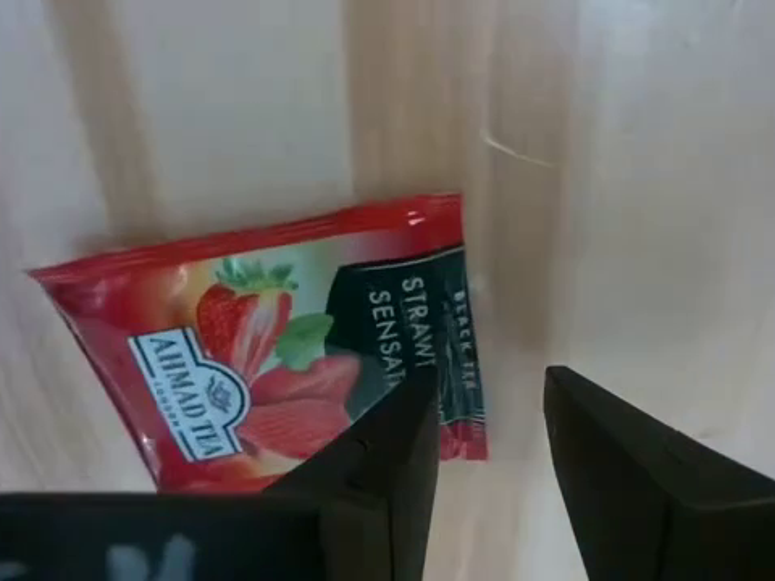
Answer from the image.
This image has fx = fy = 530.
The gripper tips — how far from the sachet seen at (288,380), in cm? 4.2 cm
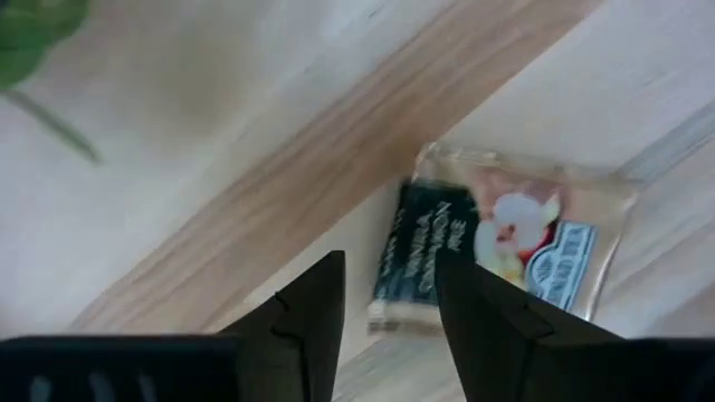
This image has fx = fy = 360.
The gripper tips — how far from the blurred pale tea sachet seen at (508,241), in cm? 4.0 cm
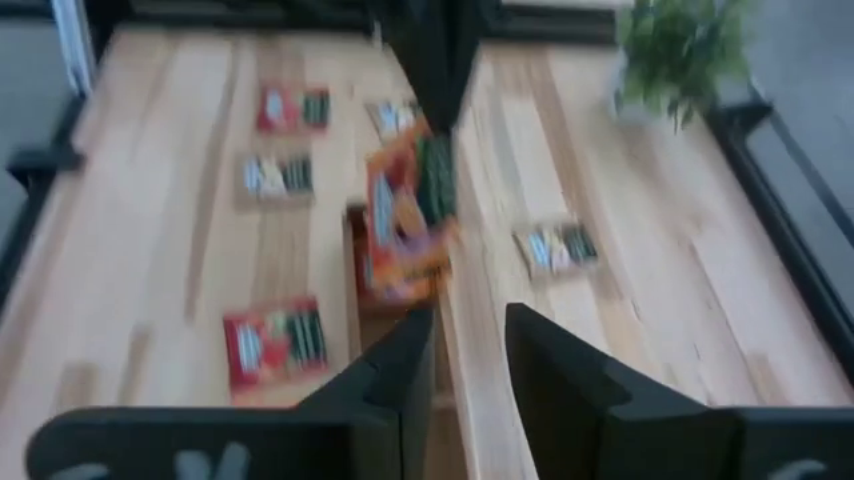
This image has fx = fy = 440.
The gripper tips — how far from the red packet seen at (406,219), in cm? 8.1 cm
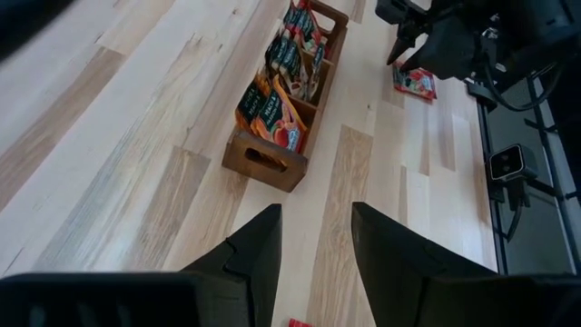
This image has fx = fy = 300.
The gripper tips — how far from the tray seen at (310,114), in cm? 22.1 cm
